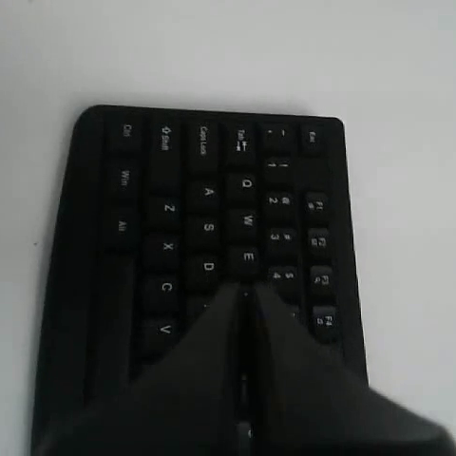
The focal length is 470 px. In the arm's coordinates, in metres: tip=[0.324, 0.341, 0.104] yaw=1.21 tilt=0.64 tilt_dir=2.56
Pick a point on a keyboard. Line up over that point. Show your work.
Keyboard: pixel (181, 203)
Going straight down, the gripper lands at: (199, 338)
Error right in the picture ≈ -0.012 m
Error up in the picture ≈ 0.064 m
Picture right, in the arm's axes = (cos(yaw), sin(yaw)) = (cos(1.21), sin(1.21)) = (0.353, 0.936)
Picture up, in the arm's axes = (-sin(yaw), cos(yaw)) = (-0.936, 0.353)
Move = error right × picture right + error up × picture up = -0.012 × (0.353, 0.936) + 0.064 × (-0.936, 0.353) = (-0.064, 0.011) m
New position = tip + move = (0.324, 0.341) + (-0.064, 0.011) = (0.260, 0.352) m
Distance to move = √((-0.064)² + 0.011²) = 0.065 m
Lined up before moving (within 0.02 m)? 0.065 ≥ 0.02, so no
